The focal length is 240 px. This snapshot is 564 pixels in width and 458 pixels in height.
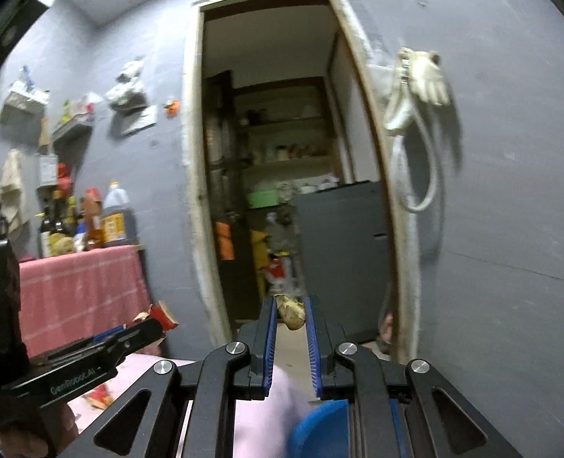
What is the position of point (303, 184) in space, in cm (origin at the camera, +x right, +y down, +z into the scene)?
(18.4, -38.3, 202.6)

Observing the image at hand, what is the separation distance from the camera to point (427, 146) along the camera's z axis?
60.0 centimetres

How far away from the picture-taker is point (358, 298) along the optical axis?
3.670 feet

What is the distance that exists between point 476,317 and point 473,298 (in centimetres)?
6.1

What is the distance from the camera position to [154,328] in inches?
6.01

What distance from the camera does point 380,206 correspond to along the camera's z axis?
112.6 cm

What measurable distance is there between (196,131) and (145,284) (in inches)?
23.75

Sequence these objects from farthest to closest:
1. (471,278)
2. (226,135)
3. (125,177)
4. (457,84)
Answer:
(226,135)
(125,177)
(471,278)
(457,84)

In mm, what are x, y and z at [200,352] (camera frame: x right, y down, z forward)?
(-312, 464, 777)

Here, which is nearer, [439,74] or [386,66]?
[439,74]

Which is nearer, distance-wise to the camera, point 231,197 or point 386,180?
point 386,180

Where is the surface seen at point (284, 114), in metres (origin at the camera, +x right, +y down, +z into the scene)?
(0.015, -1.058, 2.014)

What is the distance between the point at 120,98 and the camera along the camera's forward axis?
26.51 inches

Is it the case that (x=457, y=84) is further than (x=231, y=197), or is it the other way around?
(x=231, y=197)

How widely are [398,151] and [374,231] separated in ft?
1.906

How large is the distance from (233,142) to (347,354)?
171.0 centimetres

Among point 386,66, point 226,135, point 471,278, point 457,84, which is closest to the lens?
point 457,84

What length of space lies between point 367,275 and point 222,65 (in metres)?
1.909

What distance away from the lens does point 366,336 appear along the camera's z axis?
113.1 cm

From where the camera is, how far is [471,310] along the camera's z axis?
516mm

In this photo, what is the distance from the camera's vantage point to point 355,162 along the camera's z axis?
1.706m

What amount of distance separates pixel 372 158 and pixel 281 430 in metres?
1.424

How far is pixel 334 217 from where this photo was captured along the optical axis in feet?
3.652
